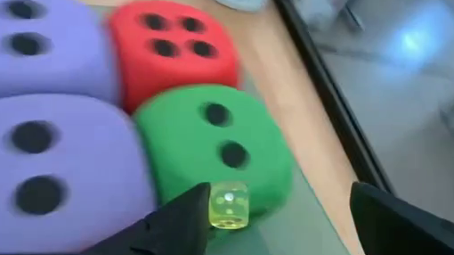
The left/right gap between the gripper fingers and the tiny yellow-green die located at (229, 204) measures 0.7 in to the left.
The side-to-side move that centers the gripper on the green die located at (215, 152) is 1.1 in to the left.
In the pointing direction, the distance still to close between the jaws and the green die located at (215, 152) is 1.5 in.
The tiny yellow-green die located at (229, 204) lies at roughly 4.1 in from the camera.
